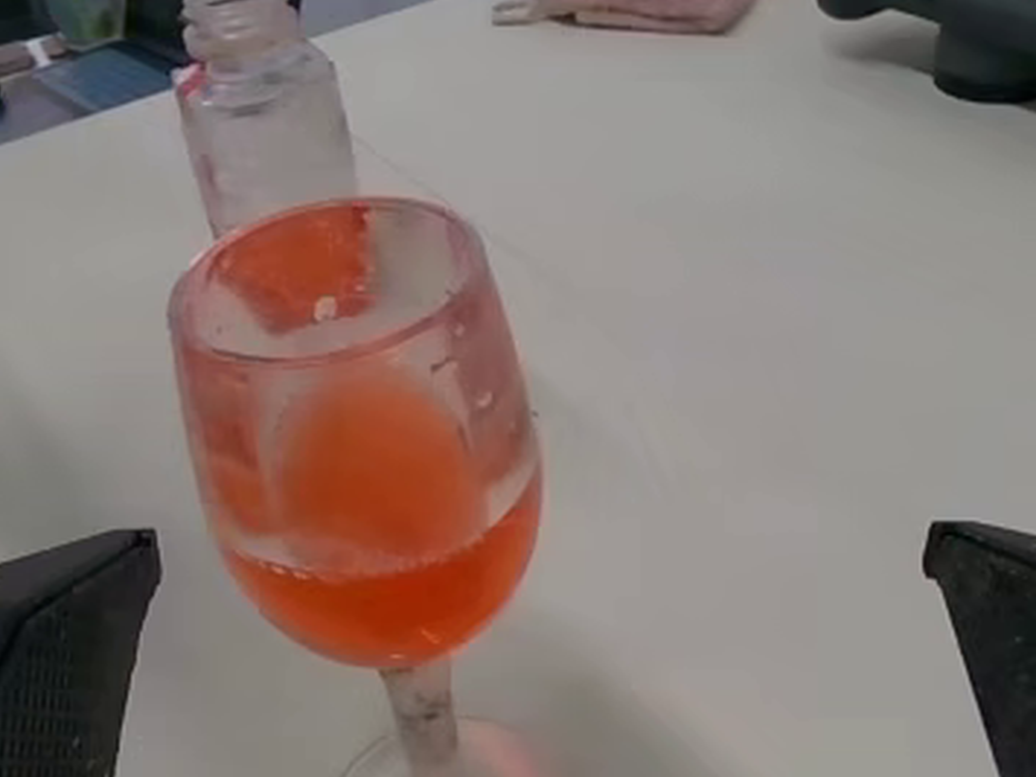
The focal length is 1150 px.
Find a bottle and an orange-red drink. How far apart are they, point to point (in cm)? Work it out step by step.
Bottle: at (260, 112), depth: about 41.3 cm
Orange-red drink: at (382, 548), depth: about 22.3 cm
Gap across the image: about 15.1 cm
Depth gap = 41.3 - 22.3 = 19.0 cm
Total distance = sqrt(gap across the image^2 + depth gap^2) = sqrt(15.1^2 + 19.0^2) = 24.3 cm
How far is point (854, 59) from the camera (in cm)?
67.6
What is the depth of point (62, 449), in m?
0.47
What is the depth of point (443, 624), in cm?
24.0
